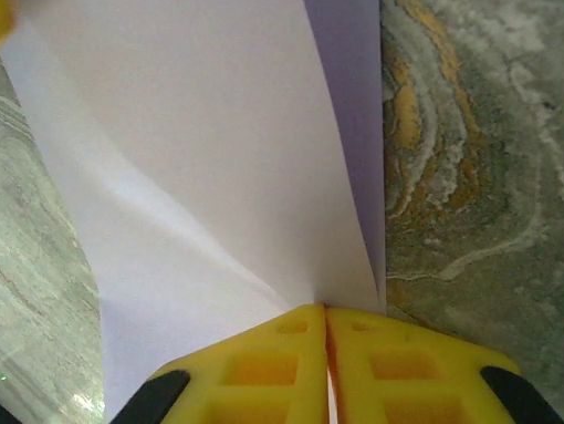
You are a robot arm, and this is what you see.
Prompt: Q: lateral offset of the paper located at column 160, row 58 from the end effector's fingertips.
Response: Left: 3.3cm

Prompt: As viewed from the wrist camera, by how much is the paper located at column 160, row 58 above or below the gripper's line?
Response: Up: 5.5cm

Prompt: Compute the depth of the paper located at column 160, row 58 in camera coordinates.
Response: About 8.0cm

